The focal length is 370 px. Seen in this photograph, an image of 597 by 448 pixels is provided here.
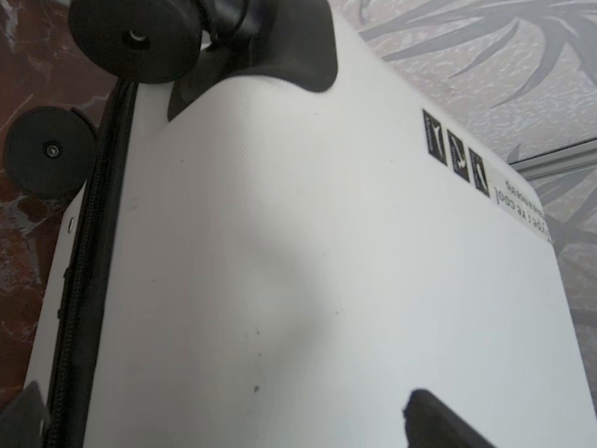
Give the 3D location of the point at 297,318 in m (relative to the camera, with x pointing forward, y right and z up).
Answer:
(0.129, -0.002, -0.029)

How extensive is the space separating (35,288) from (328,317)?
0.221m

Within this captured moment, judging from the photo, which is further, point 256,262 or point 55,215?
point 55,215

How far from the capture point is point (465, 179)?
0.244 meters

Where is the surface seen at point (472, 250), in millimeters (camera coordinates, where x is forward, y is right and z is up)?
(225, 90, -12)

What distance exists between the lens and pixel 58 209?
25.7cm

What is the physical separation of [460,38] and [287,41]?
387 millimetres

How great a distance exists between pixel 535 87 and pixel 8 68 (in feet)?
2.127

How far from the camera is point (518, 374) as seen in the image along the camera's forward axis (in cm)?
22.7

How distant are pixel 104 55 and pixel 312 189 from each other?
0.109 m

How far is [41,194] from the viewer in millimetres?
243

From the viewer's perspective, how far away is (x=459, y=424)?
0.291ft

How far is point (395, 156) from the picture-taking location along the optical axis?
0.641 feet

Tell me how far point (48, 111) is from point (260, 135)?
21.3 centimetres

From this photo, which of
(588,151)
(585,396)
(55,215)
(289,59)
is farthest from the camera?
(588,151)

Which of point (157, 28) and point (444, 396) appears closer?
point (157, 28)

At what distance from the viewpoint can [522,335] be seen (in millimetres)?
242

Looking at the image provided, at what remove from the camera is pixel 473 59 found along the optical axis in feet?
1.685

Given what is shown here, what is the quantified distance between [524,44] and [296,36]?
1.461ft

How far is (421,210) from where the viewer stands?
0.651 feet

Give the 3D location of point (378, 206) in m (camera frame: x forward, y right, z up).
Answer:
(0.172, 0.032, 0.007)

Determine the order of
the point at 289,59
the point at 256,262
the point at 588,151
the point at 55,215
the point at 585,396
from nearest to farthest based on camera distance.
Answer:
the point at 256,262 < the point at 289,59 < the point at 55,215 < the point at 585,396 < the point at 588,151
